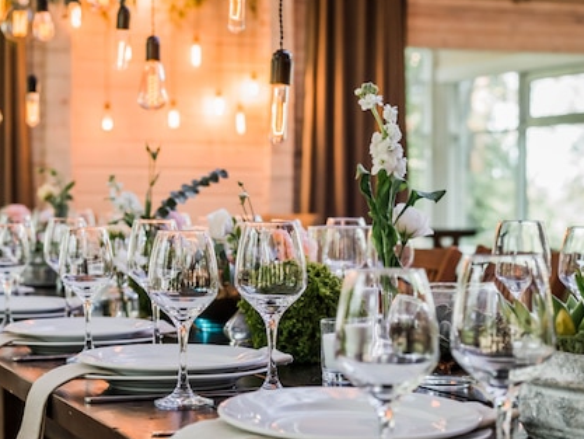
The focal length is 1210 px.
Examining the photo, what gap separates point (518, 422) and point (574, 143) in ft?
30.1

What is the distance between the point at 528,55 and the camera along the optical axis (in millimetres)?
10481

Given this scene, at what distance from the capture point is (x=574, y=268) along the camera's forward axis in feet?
7.09

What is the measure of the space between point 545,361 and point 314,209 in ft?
26.0

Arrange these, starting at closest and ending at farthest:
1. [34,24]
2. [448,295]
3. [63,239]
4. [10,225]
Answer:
[448,295], [63,239], [10,225], [34,24]

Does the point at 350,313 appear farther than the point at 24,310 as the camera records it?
No

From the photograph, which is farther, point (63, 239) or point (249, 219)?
point (249, 219)

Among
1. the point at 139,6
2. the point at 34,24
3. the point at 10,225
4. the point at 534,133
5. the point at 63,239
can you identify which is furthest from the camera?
the point at 534,133

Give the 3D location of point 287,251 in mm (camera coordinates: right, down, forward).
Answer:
(-6, 46, 1725)

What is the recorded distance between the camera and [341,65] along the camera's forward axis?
9211mm

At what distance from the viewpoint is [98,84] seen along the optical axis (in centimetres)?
886

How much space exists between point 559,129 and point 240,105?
3121 mm

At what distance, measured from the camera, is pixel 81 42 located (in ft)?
28.8

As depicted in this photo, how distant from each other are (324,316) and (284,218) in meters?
5.12

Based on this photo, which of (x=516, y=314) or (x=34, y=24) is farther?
(x=34, y=24)

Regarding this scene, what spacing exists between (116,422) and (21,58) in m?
7.77

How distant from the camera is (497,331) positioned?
123cm

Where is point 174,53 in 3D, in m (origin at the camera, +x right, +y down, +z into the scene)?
(-0.87, -1.22, 8.93)

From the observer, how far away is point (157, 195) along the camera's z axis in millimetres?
9143

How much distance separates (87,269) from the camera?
2144 mm

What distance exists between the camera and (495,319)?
122 cm

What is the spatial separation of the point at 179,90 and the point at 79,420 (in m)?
7.44

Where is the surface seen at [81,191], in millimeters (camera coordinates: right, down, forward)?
(-1533, -205, 8830)
